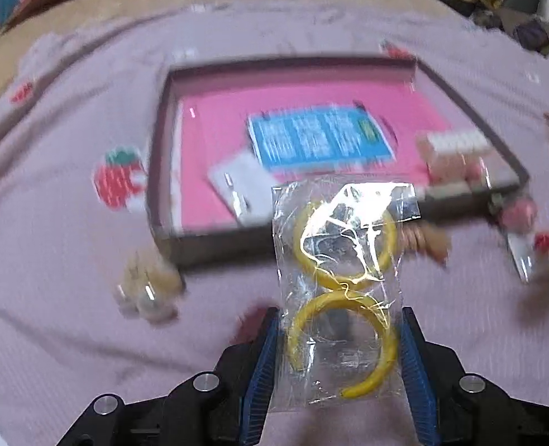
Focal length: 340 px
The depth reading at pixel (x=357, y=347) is ten centimetres.
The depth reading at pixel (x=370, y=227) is eleven centimetres.
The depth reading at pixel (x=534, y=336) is eighteen centimetres.
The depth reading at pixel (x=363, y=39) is forty-seven centimetres.
